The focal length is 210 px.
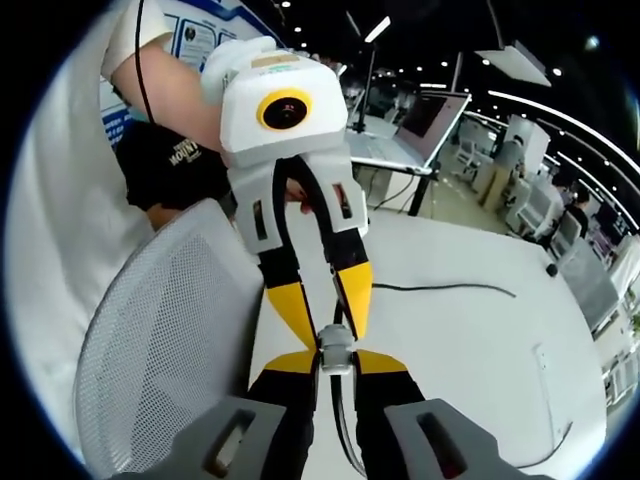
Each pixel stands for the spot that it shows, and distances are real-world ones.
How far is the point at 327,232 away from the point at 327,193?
0.026 metres

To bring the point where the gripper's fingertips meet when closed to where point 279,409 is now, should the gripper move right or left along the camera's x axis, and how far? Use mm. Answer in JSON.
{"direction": "left", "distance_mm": 20}

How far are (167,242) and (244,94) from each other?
0.616ft

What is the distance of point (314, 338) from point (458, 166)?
4480 millimetres

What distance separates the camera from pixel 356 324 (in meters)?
0.125

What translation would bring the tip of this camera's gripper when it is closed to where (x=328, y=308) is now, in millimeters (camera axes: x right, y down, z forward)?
(-4, 33, 194)

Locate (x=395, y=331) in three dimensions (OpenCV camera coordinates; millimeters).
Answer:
(105, 131, 300)

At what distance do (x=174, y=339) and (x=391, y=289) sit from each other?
34.3 cm

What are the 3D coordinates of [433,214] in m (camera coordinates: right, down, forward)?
(1.192, -0.376, 2.170)

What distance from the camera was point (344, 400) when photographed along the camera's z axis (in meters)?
0.214

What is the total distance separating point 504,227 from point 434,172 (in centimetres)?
298.2

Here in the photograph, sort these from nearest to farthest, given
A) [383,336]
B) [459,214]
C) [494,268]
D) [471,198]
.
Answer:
[383,336], [494,268], [459,214], [471,198]

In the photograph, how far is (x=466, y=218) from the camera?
2294 mm

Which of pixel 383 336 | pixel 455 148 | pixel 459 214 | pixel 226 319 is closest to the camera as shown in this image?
pixel 226 319

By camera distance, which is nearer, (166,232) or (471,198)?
(166,232)

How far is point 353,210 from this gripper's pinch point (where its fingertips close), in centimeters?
8.7

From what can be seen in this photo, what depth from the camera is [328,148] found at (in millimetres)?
137

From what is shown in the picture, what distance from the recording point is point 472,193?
3128 mm

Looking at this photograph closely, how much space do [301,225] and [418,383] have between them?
38.5cm

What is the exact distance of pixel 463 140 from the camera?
3138mm

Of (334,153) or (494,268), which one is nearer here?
(334,153)

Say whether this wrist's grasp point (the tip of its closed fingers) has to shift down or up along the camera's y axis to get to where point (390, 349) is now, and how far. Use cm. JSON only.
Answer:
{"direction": "down", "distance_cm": 8.8}

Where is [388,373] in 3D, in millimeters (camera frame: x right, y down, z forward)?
(26, 55, 78)

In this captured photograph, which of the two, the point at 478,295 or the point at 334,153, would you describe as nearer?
the point at 334,153

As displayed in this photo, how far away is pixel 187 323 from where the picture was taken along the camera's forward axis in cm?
19.2

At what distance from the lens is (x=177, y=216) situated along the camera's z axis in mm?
204

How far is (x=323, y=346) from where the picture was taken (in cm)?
11.3
